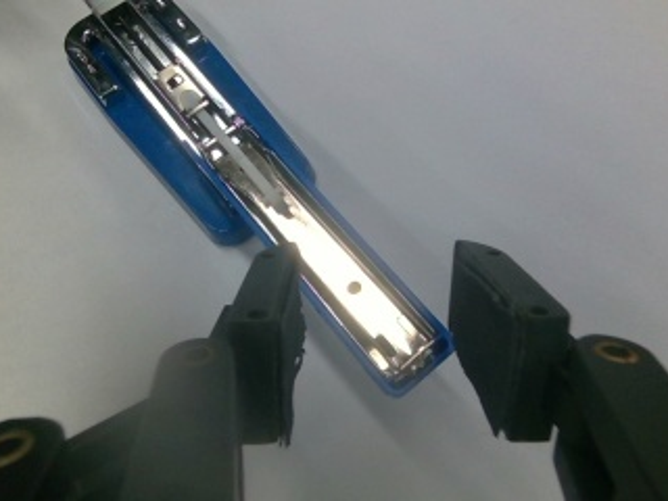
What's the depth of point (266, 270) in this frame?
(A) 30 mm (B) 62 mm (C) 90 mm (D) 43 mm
C
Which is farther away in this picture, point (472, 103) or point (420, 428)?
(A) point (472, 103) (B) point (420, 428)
A
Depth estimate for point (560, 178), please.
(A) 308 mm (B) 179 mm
B
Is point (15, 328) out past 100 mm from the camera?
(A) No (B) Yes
B
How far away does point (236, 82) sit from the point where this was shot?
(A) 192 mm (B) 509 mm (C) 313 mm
A
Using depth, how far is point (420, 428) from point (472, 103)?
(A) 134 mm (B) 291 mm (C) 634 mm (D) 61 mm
A
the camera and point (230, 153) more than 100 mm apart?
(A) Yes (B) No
A
